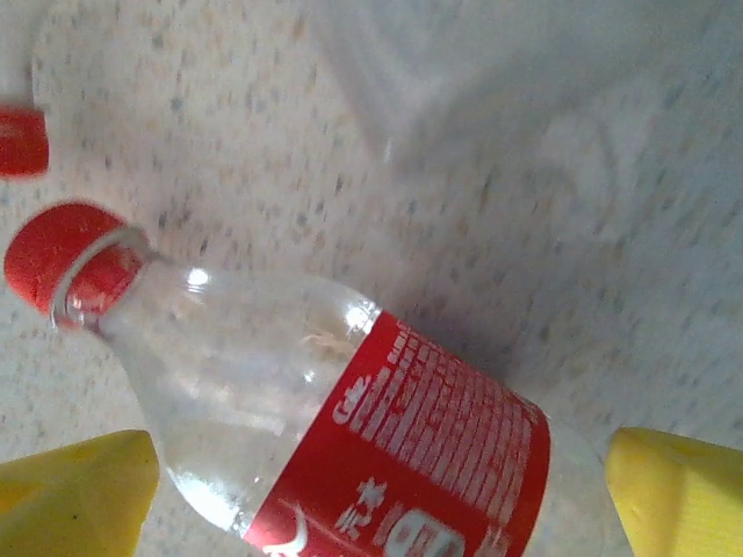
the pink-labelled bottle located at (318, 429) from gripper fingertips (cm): 1.7
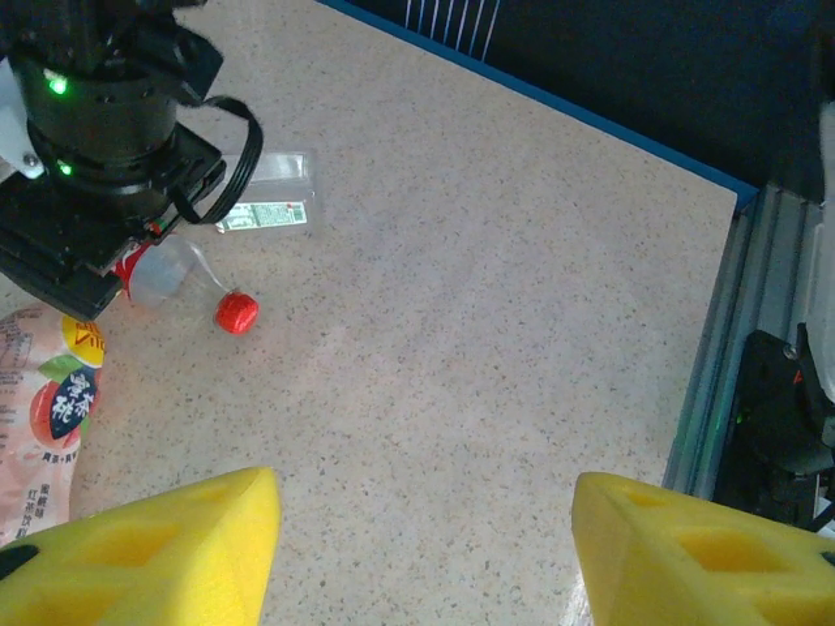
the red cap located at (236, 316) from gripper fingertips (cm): 30.9
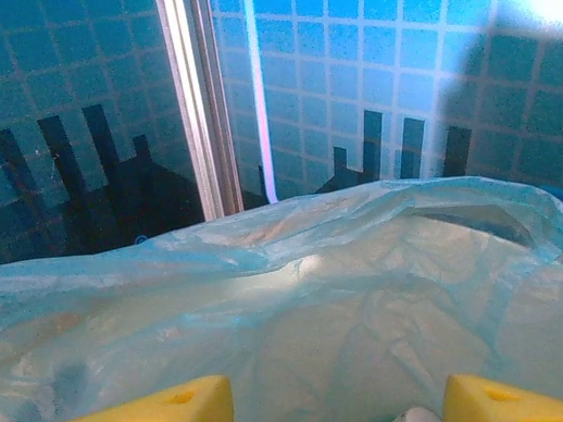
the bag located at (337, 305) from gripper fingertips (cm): 14.7
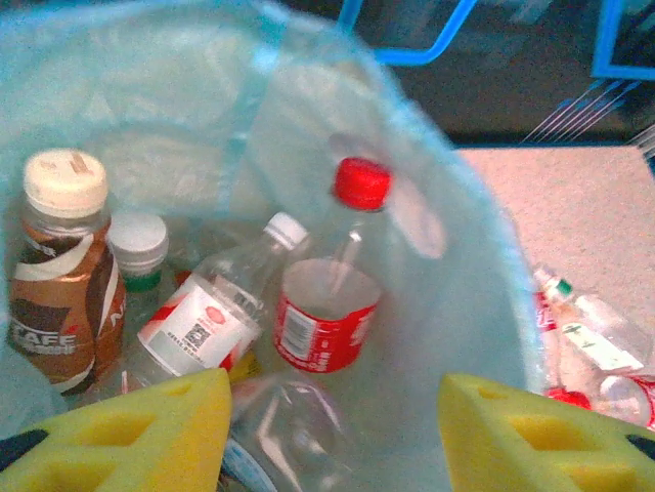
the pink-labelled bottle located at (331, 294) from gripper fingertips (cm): 14.7
